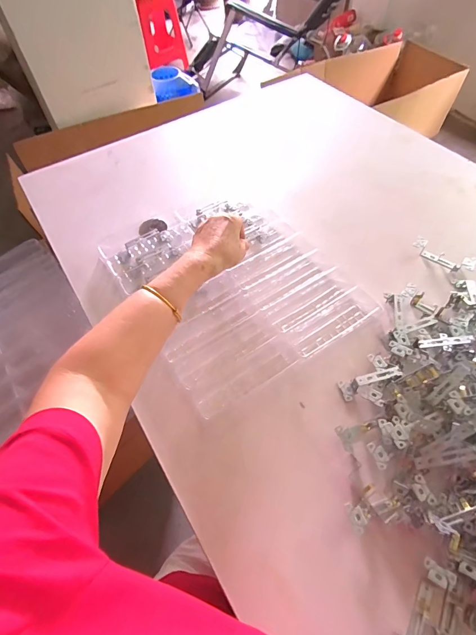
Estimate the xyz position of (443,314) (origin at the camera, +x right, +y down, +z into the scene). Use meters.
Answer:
(0.344, -0.005, 0.578)

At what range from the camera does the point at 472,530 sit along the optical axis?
38.1cm

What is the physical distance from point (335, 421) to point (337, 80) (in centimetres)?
239.9

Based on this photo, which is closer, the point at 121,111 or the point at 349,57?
the point at 121,111

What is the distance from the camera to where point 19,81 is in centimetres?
200.4

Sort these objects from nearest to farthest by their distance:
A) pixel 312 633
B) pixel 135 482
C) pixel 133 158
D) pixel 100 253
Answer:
pixel 312 633 → pixel 100 253 → pixel 133 158 → pixel 135 482

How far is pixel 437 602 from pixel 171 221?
2.348 feet

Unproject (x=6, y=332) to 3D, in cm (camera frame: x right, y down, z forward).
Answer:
(-47.6, 3.2, 70.9)

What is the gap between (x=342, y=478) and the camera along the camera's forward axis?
17.52 inches

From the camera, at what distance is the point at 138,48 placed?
5.606 ft

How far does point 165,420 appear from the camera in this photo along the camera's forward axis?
19.54 inches

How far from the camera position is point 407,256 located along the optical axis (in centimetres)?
65.3

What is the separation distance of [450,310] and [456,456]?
0.862 feet

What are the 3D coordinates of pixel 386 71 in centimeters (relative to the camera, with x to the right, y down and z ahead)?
(97.3, -161.6, 226.2)

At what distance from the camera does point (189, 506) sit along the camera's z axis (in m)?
0.432

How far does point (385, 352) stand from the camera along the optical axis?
0.539 m

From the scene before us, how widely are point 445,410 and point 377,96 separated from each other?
262.6 centimetres

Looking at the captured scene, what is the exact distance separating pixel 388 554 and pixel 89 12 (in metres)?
2.146

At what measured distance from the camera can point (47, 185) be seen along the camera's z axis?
805mm

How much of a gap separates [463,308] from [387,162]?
16.82 inches

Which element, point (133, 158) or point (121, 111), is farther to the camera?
point (121, 111)

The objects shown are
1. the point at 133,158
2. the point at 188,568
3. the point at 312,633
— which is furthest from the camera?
the point at 133,158

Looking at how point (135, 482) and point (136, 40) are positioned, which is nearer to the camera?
point (135, 482)
